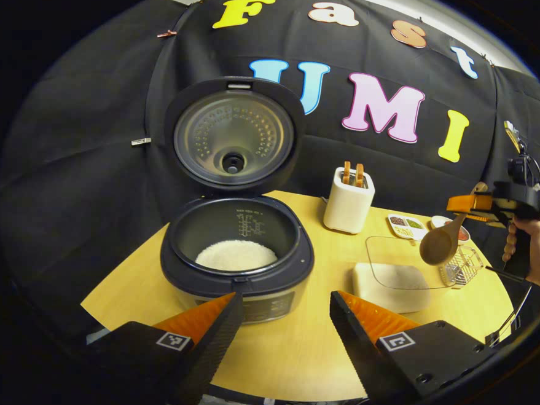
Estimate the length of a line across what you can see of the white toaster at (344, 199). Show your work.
Real size ≈ 12.2 cm
Edges: (329, 196), (370, 206)
Size in the image = √((370 - 329)² + (206 - 196)²) = 42 px
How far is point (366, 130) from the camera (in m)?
0.699
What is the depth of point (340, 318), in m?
0.111
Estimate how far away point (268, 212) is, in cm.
38.3
